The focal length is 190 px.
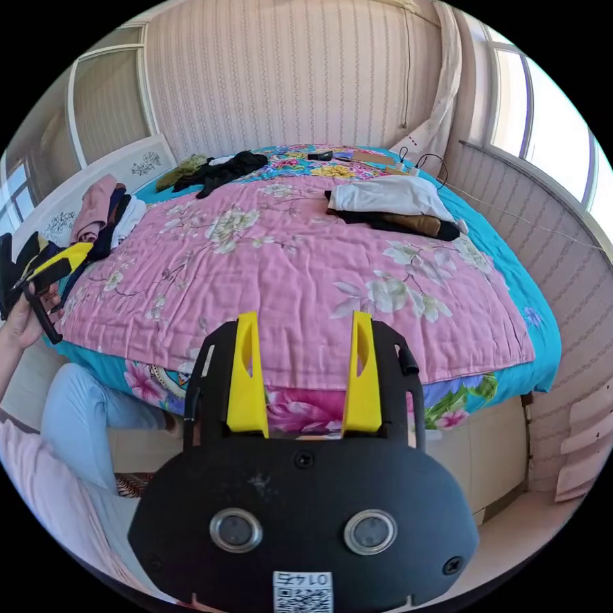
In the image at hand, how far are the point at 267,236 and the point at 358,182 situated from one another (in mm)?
288

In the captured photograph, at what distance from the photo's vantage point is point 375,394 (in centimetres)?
6.6

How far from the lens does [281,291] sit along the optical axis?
291mm

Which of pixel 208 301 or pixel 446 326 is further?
pixel 208 301

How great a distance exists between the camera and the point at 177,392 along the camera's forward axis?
0.232m

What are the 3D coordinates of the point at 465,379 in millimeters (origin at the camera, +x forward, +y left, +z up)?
(196, -226, -101)

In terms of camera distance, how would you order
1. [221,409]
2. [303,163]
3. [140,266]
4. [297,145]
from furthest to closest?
[297,145] > [303,163] > [140,266] > [221,409]

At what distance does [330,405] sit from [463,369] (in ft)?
0.643

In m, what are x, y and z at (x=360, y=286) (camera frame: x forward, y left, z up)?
(0.294, -0.086, 0.033)

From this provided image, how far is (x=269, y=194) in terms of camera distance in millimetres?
531

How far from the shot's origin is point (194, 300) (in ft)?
0.970

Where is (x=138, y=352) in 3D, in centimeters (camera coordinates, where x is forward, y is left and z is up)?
(24.0, 28.9, -7.6)

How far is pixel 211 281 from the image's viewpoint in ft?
1.042

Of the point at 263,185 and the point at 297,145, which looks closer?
the point at 263,185

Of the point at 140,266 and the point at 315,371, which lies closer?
the point at 315,371

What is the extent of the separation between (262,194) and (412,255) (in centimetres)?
47.8

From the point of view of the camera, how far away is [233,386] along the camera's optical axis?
0.069m

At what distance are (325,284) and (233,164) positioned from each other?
34.17 inches

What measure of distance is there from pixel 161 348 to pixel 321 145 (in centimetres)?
167.6

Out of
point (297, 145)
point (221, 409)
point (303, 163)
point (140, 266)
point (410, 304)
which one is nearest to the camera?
point (221, 409)

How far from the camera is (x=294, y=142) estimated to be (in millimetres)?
1226

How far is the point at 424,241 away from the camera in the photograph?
0.372 meters

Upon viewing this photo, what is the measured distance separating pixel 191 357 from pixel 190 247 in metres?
0.298
